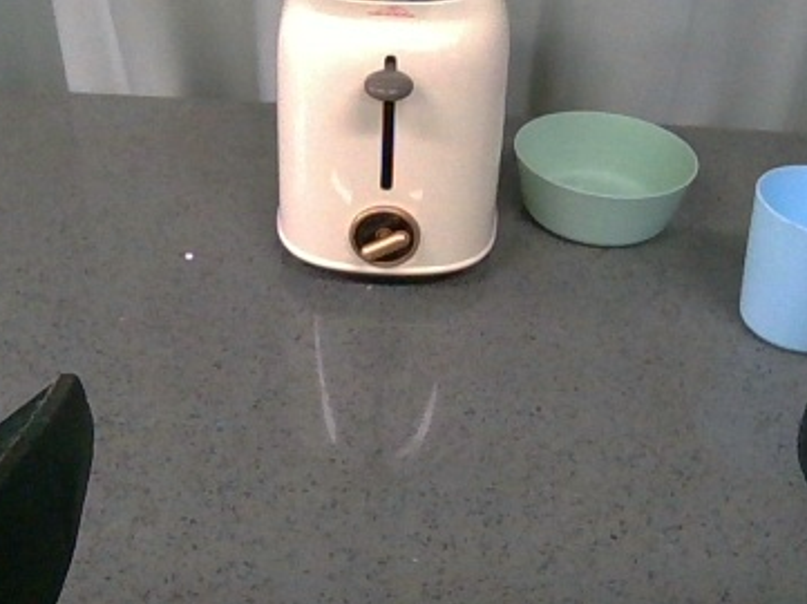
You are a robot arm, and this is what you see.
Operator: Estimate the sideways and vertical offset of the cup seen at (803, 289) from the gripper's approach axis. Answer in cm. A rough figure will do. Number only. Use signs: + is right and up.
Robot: [+23, -19]
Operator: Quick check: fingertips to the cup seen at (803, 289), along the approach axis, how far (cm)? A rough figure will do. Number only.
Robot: 31
